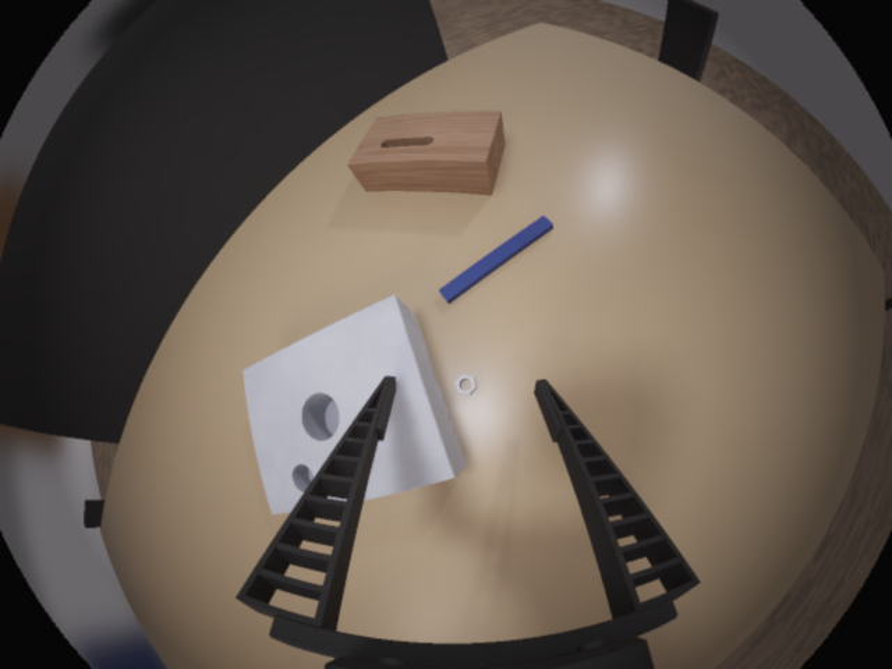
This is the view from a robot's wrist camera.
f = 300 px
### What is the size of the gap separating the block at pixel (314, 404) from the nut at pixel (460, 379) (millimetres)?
9

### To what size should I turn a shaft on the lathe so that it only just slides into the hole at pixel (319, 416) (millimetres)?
24

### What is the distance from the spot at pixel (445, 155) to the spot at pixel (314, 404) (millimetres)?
164

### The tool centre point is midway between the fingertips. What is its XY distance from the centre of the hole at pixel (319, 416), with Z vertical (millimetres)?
74

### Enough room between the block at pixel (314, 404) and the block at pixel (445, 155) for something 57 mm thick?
Yep.

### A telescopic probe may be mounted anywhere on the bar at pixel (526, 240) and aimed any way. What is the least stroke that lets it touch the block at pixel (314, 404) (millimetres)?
19

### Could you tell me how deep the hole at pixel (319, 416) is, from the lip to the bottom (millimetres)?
22

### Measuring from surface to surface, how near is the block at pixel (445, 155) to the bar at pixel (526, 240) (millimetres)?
37

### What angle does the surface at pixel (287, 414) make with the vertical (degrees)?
90

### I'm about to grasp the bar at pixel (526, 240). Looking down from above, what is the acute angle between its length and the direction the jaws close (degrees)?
36

